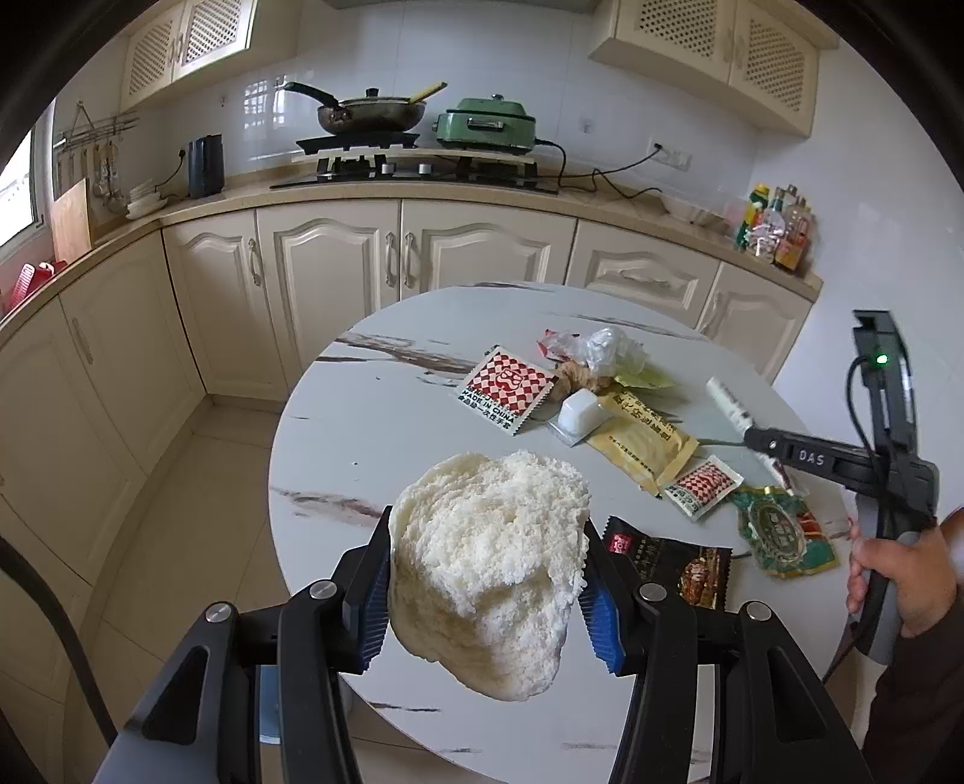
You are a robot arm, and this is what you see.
The span of the small white plastic cup at (579, 410) from edge to edge is 0.05 metres.
The green electric cooker at (491, 124) and the green foil pouch at (784, 531) differ in depth, and the closer of them is the green foil pouch.
Measured in 3D, the distance from the red-and-white checkered packet at (510, 389) to the dark wrapper at (675, 558) is 0.22 metres.
The z-distance from the camera to the red-and-white checkered packet at (510, 389) is 0.39 metres.
A straight line from the green electric cooker at (491, 124) to the yellow sachet at (642, 444) would be 0.90 metres long.
